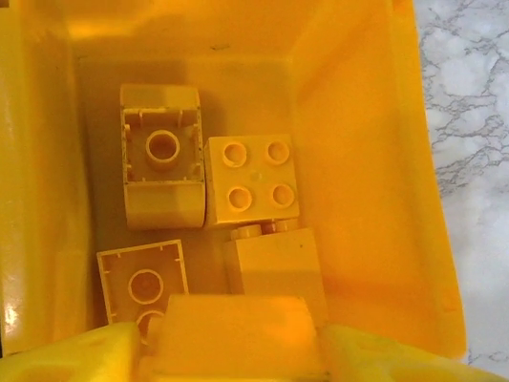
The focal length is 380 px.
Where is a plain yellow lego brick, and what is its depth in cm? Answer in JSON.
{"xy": [239, 334], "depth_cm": 8.7}
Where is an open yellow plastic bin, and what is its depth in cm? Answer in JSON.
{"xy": [368, 191], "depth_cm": 13.3}
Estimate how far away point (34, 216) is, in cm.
8.9
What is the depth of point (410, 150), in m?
0.113
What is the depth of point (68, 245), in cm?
11.4
